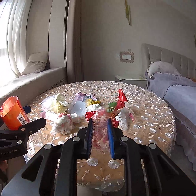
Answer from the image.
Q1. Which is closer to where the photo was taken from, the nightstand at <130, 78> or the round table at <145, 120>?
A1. The round table

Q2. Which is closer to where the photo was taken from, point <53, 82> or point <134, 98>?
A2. Point <134, 98>

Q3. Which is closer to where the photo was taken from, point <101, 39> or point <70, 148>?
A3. Point <70, 148>

